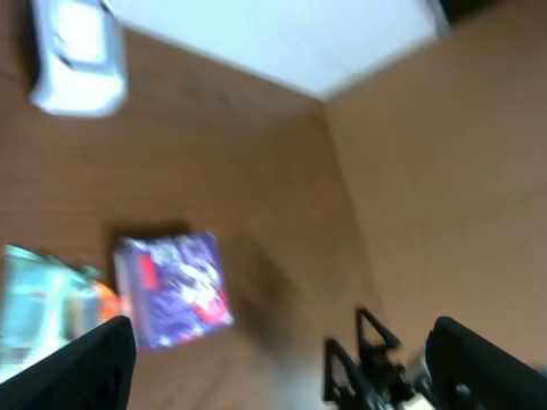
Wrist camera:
In the pointing direction, the distance still to close between the jaws and the purple box at pixel (170, 280) is 27.6 cm.
Compared with the fingertips, the purple box at pixel (170, 280) sits off to the side by 12.9 cm to the left.
